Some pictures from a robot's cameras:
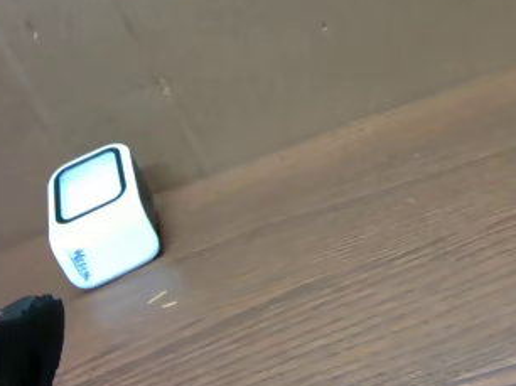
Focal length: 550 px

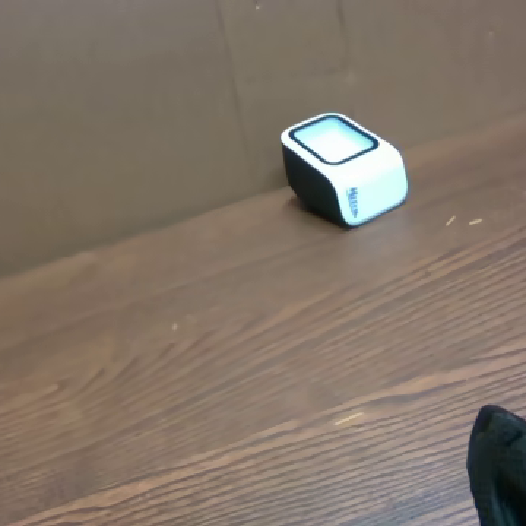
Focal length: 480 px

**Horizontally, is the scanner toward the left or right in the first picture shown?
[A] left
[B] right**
A

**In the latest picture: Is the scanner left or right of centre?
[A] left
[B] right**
B

